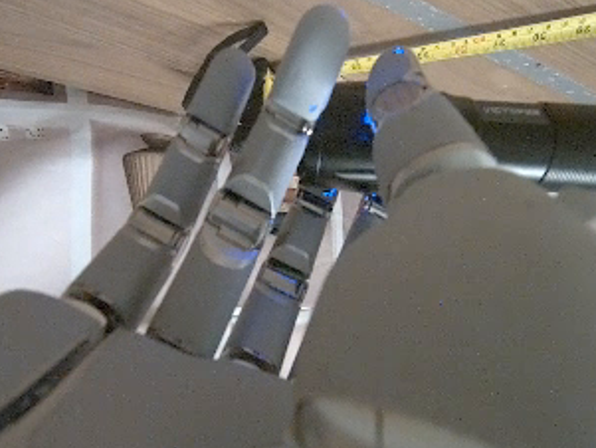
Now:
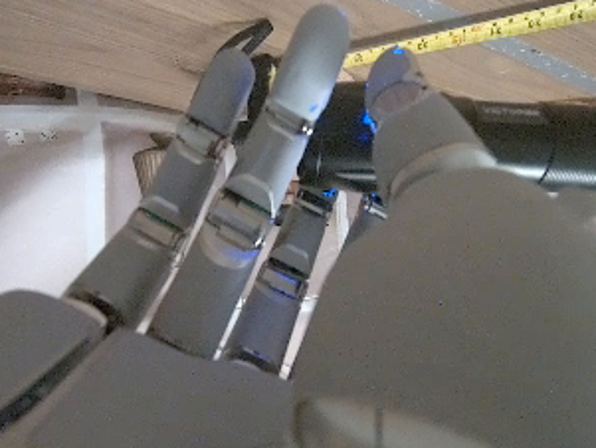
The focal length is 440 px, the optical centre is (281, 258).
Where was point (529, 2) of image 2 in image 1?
[535, 15]
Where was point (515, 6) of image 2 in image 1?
[520, 18]
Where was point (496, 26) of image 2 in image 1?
[499, 38]
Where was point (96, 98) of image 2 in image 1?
[85, 95]
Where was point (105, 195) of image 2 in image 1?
[93, 195]
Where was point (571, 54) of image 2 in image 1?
[576, 70]
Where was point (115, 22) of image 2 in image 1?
[104, 18]
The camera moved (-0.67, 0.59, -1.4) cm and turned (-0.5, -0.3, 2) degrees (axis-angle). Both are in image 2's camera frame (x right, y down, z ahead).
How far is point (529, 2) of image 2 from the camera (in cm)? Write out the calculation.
Match in image 1: (535, 15)
Lens distortion: small, but non-square pixels can throw off triangulation
Estimated depth ≈ 30.5 cm
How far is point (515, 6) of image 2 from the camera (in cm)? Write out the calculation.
Match in image 1: (520, 18)
Lens distortion: small, but non-square pixels can throw off triangulation
Estimated depth ≈ 31.0 cm
